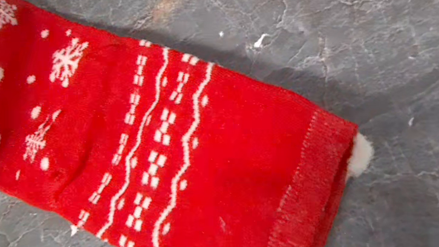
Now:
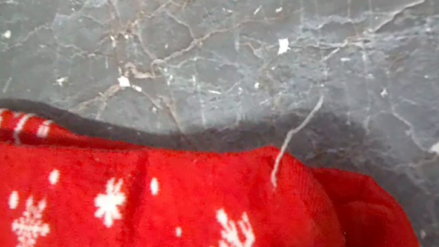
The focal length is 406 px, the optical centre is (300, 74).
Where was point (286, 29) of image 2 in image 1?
[74, 216]
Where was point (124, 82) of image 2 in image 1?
out of view
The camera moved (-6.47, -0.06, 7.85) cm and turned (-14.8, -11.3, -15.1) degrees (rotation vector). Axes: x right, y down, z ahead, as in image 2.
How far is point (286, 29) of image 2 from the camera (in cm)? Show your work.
In image 1: (74, 216)
Lens distortion: small, but non-square pixels can throw off triangulation
Depth by eye: about 12.8 cm
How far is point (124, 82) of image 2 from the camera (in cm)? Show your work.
In image 1: out of view, so can't triangulate
Depth by eye: about 15.1 cm
